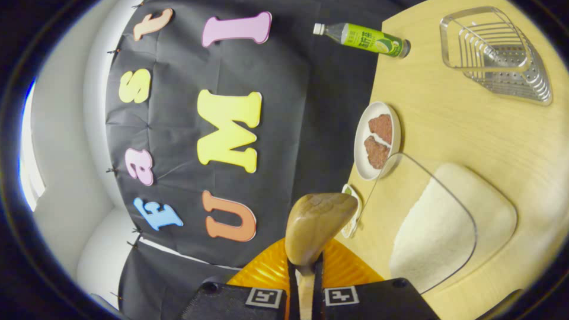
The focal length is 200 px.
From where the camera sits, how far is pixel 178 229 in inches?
36.34

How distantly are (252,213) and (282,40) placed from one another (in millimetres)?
823

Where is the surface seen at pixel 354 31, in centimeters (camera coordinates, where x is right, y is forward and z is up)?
(13.7, 28.8, 30.4)

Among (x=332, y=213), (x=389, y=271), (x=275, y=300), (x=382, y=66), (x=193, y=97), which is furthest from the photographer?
(x=193, y=97)

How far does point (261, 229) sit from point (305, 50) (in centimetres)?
87.4

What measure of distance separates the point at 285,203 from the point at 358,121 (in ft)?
1.579

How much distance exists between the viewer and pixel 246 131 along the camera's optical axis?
28.42 inches

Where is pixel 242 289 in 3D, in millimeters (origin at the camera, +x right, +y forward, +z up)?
(-20, 63, -63)

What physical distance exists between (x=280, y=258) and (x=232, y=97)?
0.697 meters

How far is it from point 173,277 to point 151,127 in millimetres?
985

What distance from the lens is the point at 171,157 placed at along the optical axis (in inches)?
31.40

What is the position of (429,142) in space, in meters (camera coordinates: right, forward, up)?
(0.255, 0.265, 0.035)

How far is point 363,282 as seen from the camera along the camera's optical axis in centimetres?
6.8

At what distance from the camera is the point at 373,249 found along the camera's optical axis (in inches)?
15.73

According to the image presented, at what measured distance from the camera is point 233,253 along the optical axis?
0.910m

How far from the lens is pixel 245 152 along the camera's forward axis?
756 mm

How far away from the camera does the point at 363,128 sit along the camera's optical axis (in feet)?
1.727

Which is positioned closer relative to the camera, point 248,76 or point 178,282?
point 248,76

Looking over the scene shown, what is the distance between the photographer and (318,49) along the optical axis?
22.23 inches

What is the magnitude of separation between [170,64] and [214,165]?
571 mm

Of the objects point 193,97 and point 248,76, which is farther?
point 193,97

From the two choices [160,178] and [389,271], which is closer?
[389,271]

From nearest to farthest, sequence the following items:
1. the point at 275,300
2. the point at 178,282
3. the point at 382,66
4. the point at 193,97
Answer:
the point at 275,300, the point at 382,66, the point at 193,97, the point at 178,282
